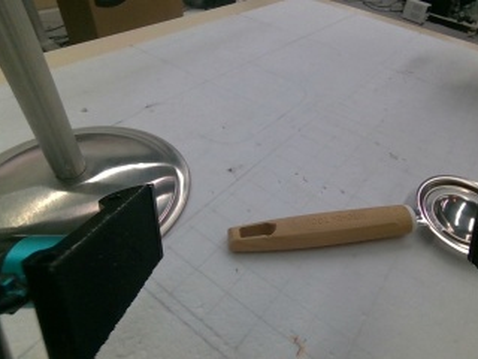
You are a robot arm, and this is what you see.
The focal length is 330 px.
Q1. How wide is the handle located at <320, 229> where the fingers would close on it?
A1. approximately 2.0 cm

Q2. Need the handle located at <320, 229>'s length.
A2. approximately 12.3 cm

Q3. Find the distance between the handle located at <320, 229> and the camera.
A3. approximately 20.5 cm

